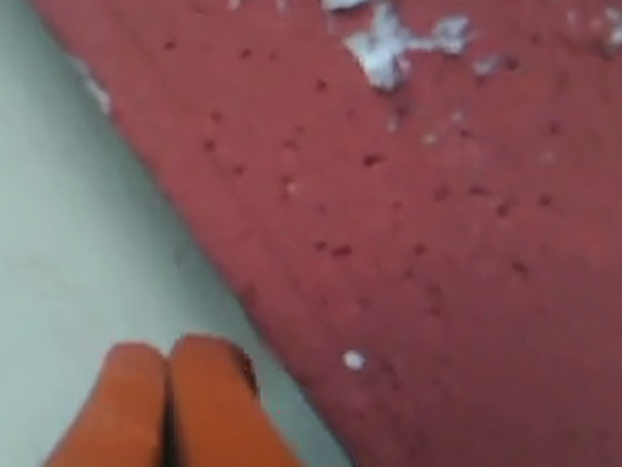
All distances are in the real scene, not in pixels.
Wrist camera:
dist the point at (23, 235) to the point at (154, 290) = 2 cm
depth of the point at (43, 243) = 15 cm
the point at (29, 154) z distance from camera = 15 cm
